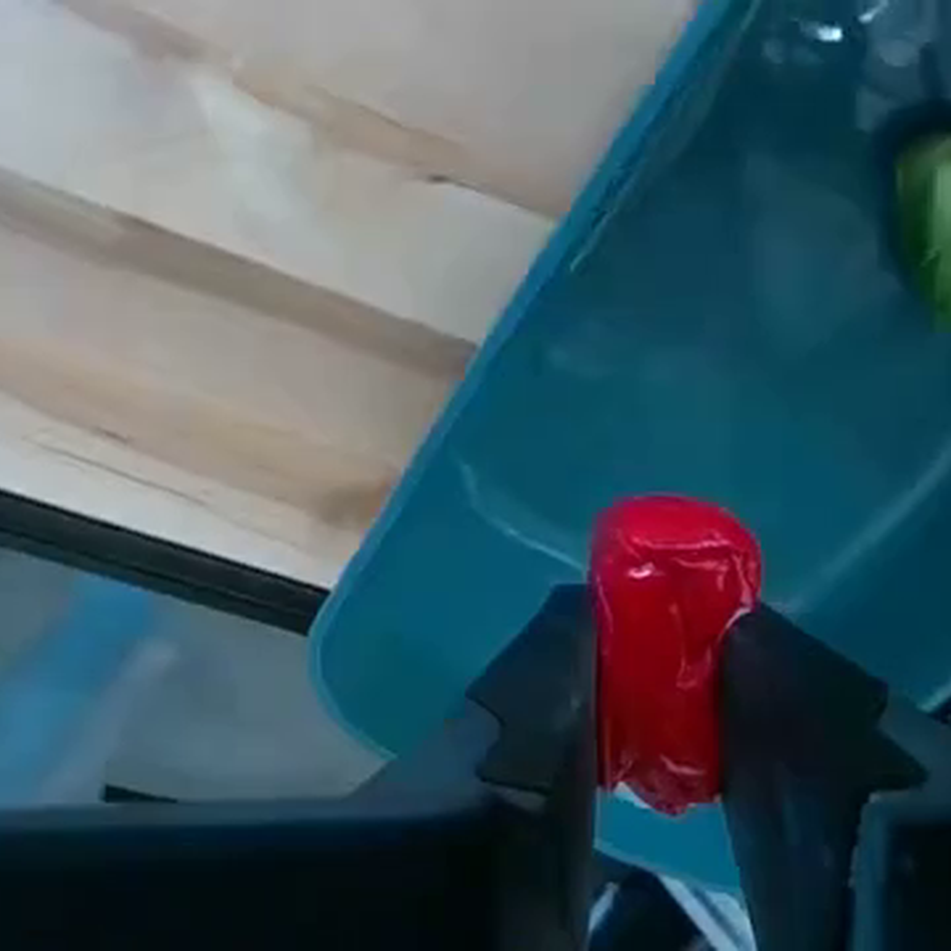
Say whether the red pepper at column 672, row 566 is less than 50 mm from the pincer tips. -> Yep
